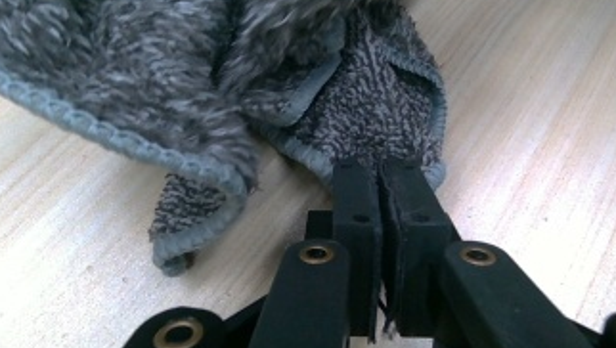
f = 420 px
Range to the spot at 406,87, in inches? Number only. 4.2
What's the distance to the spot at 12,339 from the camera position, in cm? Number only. 10.5
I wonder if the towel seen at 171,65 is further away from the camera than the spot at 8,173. no
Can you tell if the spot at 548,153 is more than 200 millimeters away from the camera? no
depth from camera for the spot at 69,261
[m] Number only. 0.113
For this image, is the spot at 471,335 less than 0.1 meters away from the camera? yes
